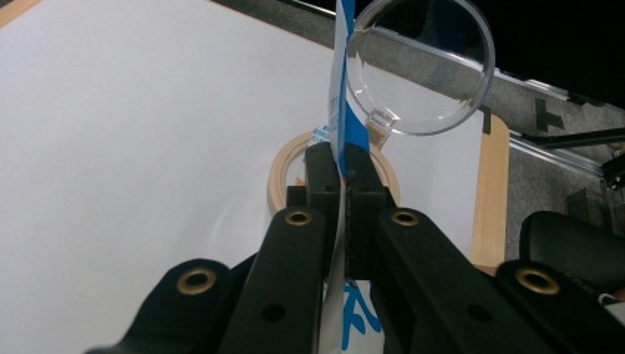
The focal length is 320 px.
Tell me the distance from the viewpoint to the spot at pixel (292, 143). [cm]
20.1 cm
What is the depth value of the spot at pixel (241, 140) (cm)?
30.3 cm
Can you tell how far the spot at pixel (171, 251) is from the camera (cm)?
24.5 cm
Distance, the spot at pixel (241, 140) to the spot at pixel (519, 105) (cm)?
153.8 cm
